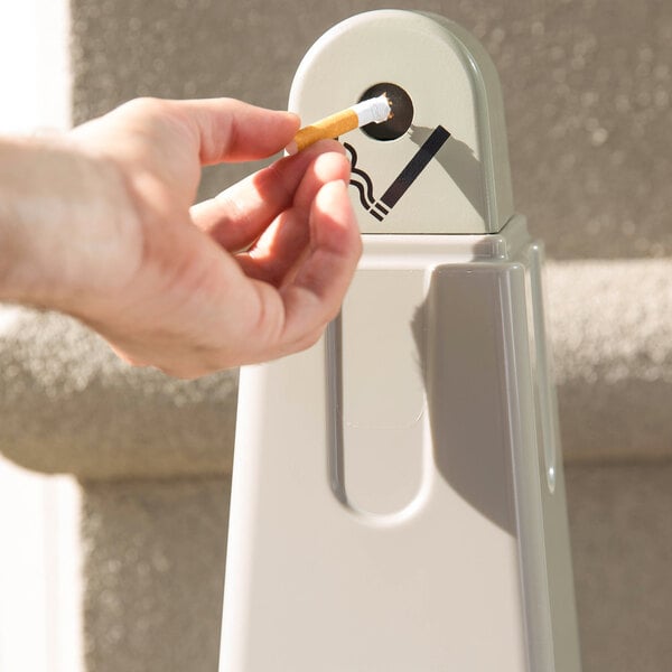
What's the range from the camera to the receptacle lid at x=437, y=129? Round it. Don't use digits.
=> Ninety-three centimetres.
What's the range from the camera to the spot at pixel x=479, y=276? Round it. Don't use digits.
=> Ninety-two centimetres.
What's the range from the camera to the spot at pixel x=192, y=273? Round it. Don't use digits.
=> Seventy-eight centimetres.
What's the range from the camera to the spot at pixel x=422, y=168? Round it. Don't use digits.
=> Ninety-three centimetres.
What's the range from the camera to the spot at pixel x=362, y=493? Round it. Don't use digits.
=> Ninety-three centimetres.
